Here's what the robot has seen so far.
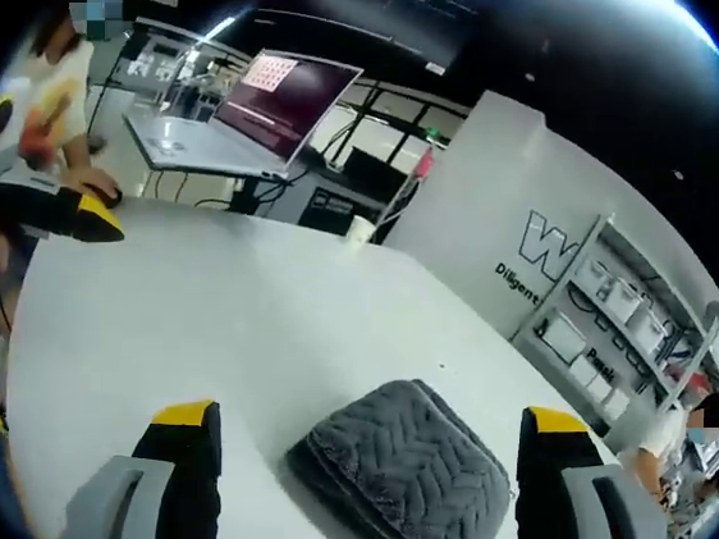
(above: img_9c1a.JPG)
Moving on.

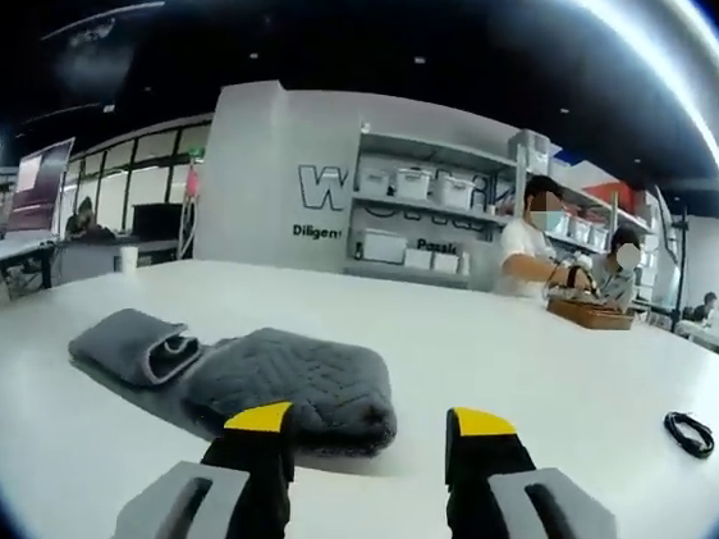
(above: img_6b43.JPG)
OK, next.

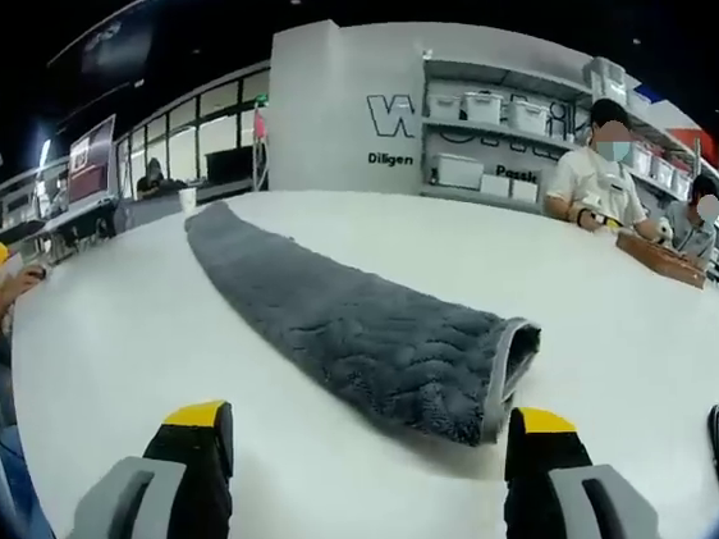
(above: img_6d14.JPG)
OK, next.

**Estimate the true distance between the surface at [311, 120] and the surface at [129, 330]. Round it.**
Best guess: 295 cm.

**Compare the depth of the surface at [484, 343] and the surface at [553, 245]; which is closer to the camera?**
The surface at [484, 343] is nearer the lens.

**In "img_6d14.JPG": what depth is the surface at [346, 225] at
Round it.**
Maybe 55 cm.

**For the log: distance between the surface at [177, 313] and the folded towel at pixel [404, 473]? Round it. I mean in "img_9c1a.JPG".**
26 cm or so.

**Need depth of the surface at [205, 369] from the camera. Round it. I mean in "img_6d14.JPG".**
Close to 17 cm.

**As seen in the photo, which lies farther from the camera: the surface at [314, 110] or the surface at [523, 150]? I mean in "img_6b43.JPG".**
The farther one is the surface at [314, 110].

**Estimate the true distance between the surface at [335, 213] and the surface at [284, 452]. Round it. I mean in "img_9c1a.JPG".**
Around 242 cm.

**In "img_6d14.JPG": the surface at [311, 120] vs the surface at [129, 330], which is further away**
That would be the surface at [311, 120].

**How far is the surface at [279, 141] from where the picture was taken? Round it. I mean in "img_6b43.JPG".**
Approximately 262 cm.

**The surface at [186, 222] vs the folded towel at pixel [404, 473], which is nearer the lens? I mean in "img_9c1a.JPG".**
Should be the folded towel at pixel [404, 473].

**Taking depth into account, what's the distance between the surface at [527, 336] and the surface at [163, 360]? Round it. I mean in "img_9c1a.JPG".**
Around 219 cm, point to point.

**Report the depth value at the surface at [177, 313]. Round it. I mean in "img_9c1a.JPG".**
Somewhere near 24 cm.

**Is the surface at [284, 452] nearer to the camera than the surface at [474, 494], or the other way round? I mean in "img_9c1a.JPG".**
It looks like the surface at [474, 494] is nearer.

